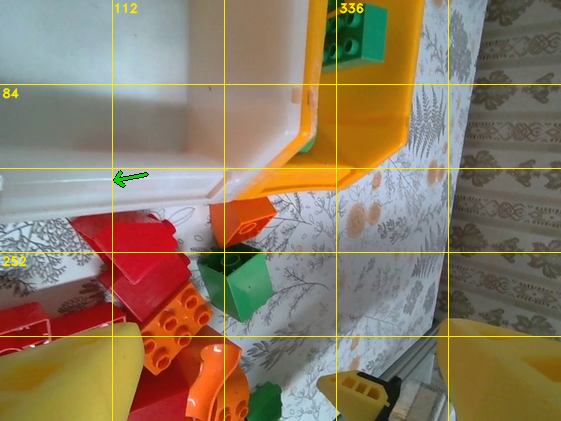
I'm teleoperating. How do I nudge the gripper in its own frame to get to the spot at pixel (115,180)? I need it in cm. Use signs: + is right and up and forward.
(-6.9, +2.4, +5.8)
